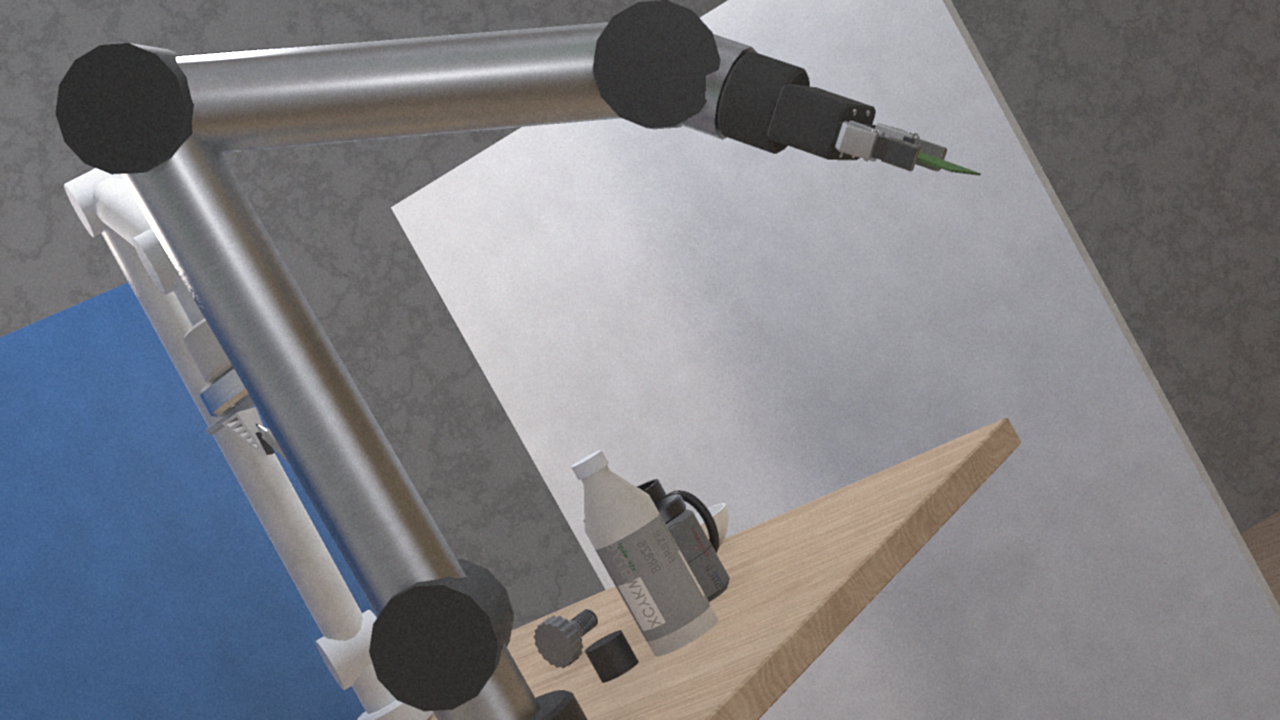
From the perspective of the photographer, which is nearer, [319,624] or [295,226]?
[319,624]

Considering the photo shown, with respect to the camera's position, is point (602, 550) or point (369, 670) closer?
point (602, 550)

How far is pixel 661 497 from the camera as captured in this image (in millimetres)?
2076

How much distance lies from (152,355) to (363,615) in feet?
1.541

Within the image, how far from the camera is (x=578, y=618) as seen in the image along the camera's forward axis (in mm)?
2094

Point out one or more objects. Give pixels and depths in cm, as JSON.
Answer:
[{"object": "bolt", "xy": [563, 637], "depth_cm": 205.6}, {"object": "tile", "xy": [945, 165], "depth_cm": 166.2}]

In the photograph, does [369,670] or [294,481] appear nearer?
[369,670]

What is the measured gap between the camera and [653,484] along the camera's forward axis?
2.075 m

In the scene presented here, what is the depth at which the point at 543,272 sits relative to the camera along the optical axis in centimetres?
268.7

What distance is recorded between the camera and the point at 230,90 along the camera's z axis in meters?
1.686

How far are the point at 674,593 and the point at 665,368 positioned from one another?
803mm

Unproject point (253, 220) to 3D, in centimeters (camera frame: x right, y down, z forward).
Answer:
(-30.1, -10.8, 170.7)

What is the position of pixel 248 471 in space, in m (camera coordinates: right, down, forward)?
(-0.382, 0.109, 2.140)

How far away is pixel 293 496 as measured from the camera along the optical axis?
2.160 meters

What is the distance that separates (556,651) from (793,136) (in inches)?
24.61

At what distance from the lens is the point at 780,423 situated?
2594mm

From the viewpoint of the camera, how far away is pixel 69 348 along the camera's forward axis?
7.842ft

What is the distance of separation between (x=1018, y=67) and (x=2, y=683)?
3081 millimetres
